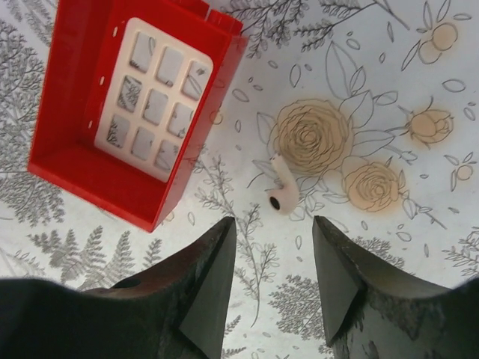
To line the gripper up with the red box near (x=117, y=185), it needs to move 7.7cm left.
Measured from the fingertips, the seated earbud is 2.7cm away.
